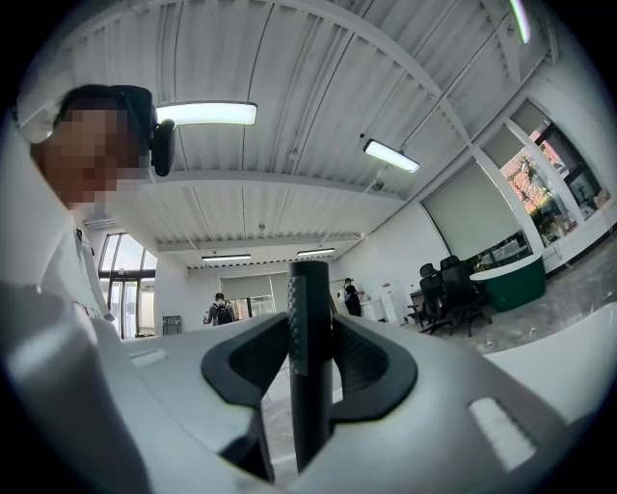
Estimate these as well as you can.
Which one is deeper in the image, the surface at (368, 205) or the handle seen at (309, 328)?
The surface at (368, 205)
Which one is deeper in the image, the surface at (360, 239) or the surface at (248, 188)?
The surface at (360, 239)
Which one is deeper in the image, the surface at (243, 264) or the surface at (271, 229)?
The surface at (243, 264)
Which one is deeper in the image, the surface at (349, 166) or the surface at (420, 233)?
The surface at (420, 233)
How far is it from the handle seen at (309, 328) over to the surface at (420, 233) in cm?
381 cm
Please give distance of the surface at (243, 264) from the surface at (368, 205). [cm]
414 cm
